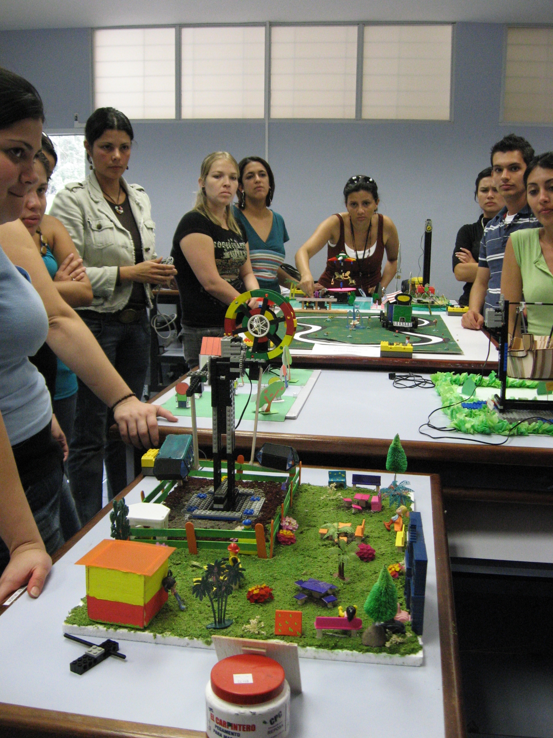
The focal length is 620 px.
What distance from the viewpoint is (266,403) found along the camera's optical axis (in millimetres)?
1753

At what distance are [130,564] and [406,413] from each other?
3.55ft

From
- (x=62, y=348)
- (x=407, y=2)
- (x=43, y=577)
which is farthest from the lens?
(x=407, y=2)

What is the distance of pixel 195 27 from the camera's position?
20.7 feet

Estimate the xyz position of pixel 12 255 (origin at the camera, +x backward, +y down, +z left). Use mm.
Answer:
(-1265, -232, 542)

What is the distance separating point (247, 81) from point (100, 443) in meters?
5.36

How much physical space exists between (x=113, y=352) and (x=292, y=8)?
191 inches

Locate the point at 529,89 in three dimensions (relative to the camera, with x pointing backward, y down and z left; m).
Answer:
(-6.08, -2.75, -2.49)

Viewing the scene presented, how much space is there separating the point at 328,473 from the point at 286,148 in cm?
558

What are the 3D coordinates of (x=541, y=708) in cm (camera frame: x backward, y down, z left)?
(-145, 80, -62)

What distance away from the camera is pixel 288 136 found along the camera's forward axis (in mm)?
6352

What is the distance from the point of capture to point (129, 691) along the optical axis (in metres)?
0.77

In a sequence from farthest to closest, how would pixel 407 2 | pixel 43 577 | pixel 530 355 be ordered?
pixel 407 2, pixel 530 355, pixel 43 577

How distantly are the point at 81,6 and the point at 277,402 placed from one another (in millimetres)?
5643

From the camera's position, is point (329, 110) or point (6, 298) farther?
point (329, 110)

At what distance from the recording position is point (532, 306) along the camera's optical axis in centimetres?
218

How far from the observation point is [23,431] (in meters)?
1.10

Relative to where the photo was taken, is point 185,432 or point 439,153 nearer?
point 185,432

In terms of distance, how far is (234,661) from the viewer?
0.73m

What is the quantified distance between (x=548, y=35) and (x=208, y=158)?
204 inches

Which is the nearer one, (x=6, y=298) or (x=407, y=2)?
(x=6, y=298)

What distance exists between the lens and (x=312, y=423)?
1.70 m

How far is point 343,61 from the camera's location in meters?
6.25
